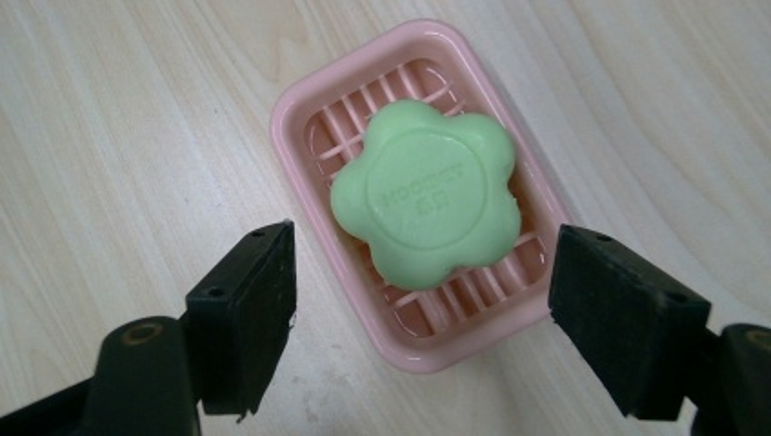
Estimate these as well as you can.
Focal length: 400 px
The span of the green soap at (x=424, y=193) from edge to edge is 5.8 cm.
